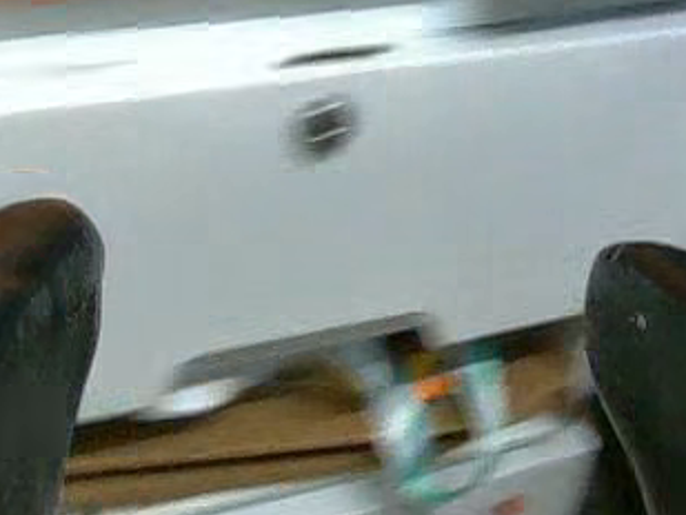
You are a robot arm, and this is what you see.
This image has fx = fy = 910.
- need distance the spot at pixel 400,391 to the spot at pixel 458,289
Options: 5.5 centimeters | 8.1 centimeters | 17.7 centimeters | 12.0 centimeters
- 8.1 centimeters
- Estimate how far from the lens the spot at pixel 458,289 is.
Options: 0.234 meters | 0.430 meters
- 0.430 meters
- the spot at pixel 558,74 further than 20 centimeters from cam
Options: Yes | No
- Yes
